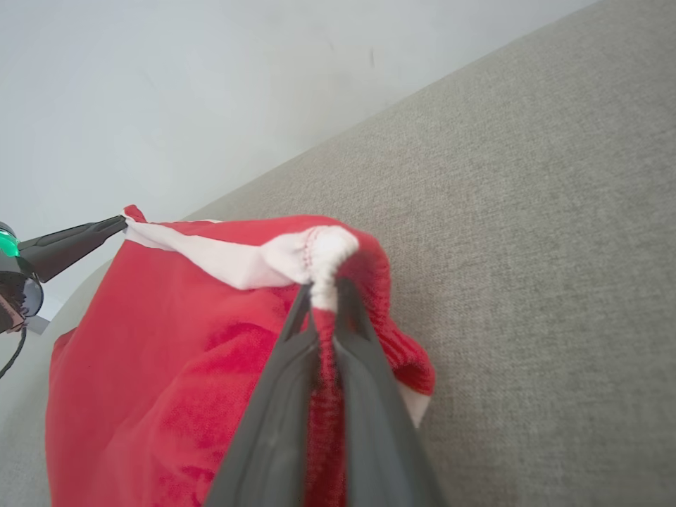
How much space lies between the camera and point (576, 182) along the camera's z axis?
12.6 centimetres

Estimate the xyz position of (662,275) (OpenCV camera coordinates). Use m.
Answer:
(0.089, 0.006, 0.091)

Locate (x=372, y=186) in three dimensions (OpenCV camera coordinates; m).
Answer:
(0.020, -0.039, 0.206)

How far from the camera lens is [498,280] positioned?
0.118m

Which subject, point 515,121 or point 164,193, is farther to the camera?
point 164,193

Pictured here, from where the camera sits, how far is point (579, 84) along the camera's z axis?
6.40 inches

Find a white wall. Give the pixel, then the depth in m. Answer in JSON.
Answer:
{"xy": [171, 92], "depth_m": 0.477}

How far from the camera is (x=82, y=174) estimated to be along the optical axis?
606 mm

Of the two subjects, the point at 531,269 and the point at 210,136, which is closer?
the point at 531,269

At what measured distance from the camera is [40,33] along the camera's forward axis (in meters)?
0.448

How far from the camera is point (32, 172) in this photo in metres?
0.622

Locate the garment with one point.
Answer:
(171, 366)

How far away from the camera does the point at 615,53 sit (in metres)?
0.164

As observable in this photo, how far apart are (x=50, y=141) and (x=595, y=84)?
0.729 metres

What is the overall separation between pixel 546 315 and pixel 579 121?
0.310 feet

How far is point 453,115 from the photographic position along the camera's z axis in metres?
0.209

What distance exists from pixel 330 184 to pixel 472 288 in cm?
14.4

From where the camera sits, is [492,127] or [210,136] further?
[210,136]

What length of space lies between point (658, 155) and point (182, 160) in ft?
1.884
